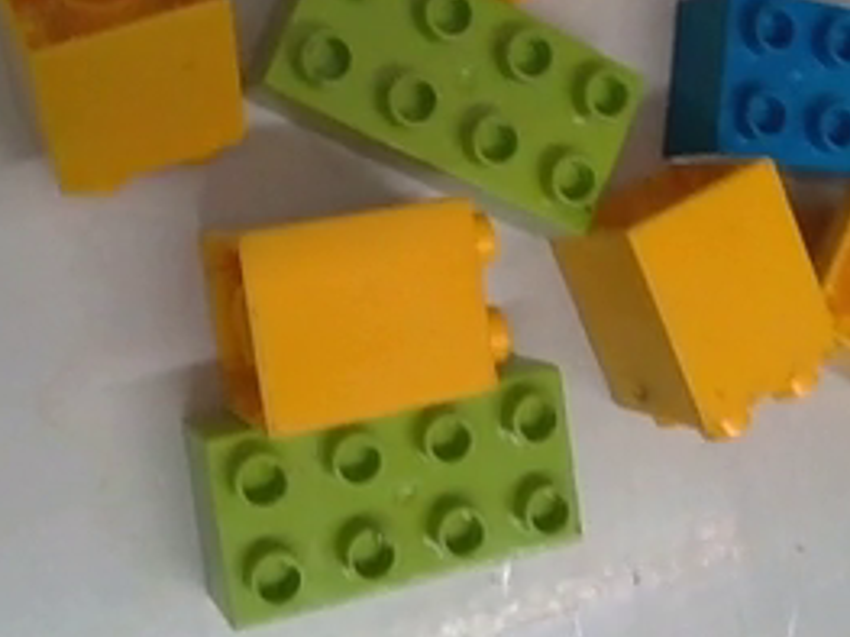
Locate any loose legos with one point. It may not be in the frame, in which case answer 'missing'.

(431, 211)

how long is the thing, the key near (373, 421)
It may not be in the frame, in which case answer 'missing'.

missing

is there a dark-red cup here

No.

